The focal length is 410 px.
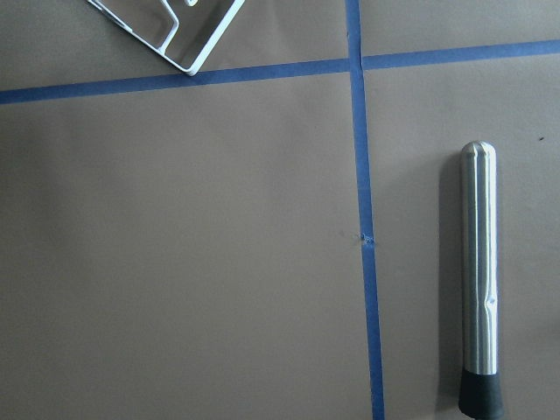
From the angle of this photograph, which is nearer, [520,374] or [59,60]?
[59,60]

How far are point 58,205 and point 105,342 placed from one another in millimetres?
116

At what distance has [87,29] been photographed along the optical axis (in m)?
0.30

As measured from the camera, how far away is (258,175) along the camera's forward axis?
31.4cm

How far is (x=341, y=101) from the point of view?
30.7 cm

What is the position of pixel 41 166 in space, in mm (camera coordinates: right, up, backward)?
(-185, 35, -315)

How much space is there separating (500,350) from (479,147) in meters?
0.16

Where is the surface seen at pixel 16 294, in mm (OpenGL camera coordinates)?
(-212, -66, -325)

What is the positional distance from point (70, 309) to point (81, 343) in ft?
0.10

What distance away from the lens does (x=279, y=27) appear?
302 mm

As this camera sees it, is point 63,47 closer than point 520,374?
Yes

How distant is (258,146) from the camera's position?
31.2 centimetres

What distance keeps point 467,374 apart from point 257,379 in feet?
0.54

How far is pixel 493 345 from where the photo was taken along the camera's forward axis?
306 mm

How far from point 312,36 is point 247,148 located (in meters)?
0.10

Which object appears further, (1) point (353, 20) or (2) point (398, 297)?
(2) point (398, 297)

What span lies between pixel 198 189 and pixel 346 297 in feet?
0.47

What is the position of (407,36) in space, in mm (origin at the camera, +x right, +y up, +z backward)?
(94, 131, -302)

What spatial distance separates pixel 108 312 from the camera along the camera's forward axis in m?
0.33

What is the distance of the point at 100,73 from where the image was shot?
307 millimetres

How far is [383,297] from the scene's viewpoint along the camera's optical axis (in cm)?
32.2
